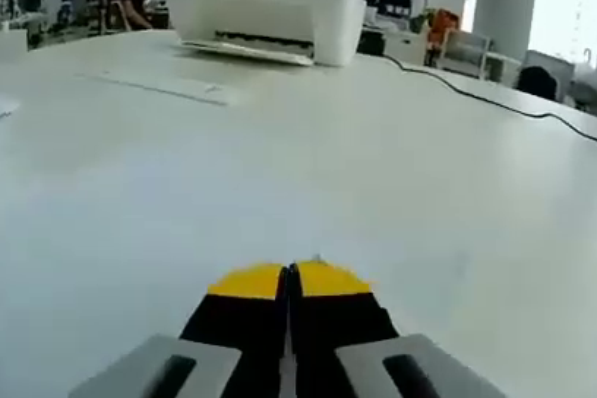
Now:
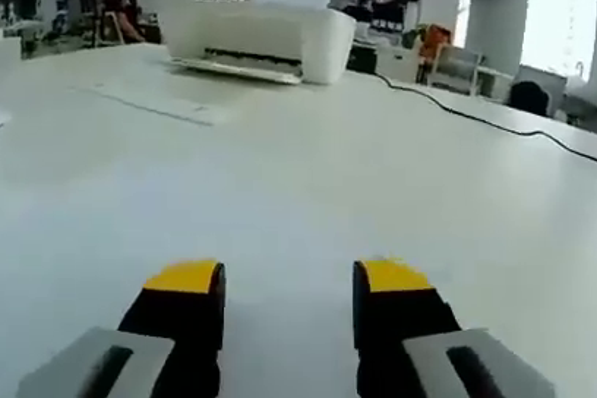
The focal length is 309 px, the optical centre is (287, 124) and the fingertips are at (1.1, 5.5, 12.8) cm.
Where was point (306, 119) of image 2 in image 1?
[318, 102]
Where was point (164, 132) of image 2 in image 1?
[174, 113]
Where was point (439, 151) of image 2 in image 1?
[451, 131]
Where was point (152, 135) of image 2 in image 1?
[162, 116]
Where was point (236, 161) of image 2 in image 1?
[248, 141]
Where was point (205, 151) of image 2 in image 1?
[217, 131]
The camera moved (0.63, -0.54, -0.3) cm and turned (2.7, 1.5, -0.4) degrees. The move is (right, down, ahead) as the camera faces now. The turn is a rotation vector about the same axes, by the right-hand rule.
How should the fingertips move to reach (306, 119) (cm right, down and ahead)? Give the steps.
Match in image 1: (318, 102)
Lens distortion: small
Without the rotation = (318, 102) rotated by (-2.7, -1.5, 0.4) degrees = (310, 117)
Disparity in x = 310 - 306 = 4 px, too small to triangulate
Depth by eye ~ 38.2 cm
Right of the camera = (x - centre x) * depth / focal length = (306 - 287) * 38.2 / 309 = 2.3 cm
Down from the camera = (y - centre y) * depth / focal length = (119 - 124) * 38.2 / 309 = -0.6 cm
Offset = (right, down, depth) - fingertips = (2.3, -0.6, 38.2) - (1.1, 5.5, 12.8) = (1.2, -6.1, 25.4) cm
If I closed now, would that point be between the fingertips? no
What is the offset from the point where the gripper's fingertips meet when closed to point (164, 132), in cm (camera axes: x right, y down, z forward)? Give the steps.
Match in image 1: (174, 113)
Lens distortion: small
Without the rotation = (174, 113) rotated by (-2.7, -1.5, 0.4) degrees = (165, 127)
Disparity in y = 127 - 132 = -5 px, too small to triangulate
Depth by eye ~ 28.7 cm
Right of the camera ~ -12.1 cm
Down from the camera ~ 0.7 cm
Offset = (right, down, depth) - fingertips = (-12.1, 0.7, 28.7) - (1.1, 5.5, 12.8) = (-13.2, -4.8, 15.9) cm
If I closed now, would that point be between the fingertips? no
